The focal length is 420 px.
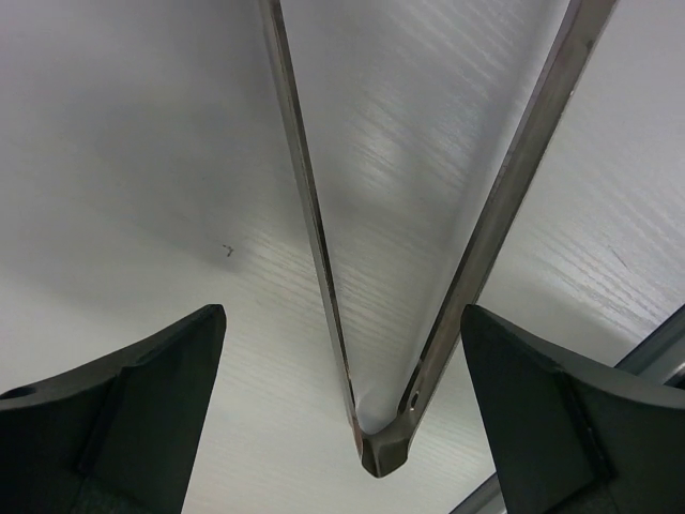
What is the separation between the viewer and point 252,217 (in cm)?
15.6

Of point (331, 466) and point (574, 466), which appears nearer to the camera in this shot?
point (574, 466)

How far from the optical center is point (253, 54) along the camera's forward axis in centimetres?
13.2

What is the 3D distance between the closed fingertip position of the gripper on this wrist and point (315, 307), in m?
0.029

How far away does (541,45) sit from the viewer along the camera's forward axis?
13.6cm

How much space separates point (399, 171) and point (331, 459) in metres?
0.154

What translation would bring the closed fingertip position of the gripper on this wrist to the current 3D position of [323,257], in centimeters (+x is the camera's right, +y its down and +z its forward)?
(-0.7, -2.1, 1.6)

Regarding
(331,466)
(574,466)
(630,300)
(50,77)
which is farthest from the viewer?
(331,466)

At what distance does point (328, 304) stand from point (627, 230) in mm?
127

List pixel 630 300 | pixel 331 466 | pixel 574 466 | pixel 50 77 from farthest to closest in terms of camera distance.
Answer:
pixel 331 466, pixel 630 300, pixel 50 77, pixel 574 466

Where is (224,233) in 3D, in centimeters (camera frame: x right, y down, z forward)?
(-4.6, -1.0, 15.8)

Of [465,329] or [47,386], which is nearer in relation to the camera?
[47,386]

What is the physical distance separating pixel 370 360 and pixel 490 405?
7.5 cm

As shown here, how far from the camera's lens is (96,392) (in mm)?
77

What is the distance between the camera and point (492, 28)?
0.133 metres

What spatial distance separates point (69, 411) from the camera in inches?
2.67

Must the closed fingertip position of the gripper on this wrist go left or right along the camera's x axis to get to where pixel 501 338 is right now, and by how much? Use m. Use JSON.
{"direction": "right", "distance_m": 0.044}

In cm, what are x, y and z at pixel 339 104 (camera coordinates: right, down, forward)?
(-0.2, -5.3, 14.1)

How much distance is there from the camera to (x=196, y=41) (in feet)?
0.424

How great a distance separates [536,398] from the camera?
0.093 m

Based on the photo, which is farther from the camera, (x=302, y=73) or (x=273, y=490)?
(x=273, y=490)

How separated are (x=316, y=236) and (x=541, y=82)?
95 mm

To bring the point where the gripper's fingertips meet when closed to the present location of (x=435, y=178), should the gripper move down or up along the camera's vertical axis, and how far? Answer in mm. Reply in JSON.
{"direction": "up", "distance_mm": 50}

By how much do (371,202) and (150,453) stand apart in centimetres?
10.5

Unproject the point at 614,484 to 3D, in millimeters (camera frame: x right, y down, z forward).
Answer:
(43, 36, 67)

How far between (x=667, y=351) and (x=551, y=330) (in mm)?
64

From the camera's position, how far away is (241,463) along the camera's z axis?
0.215 meters
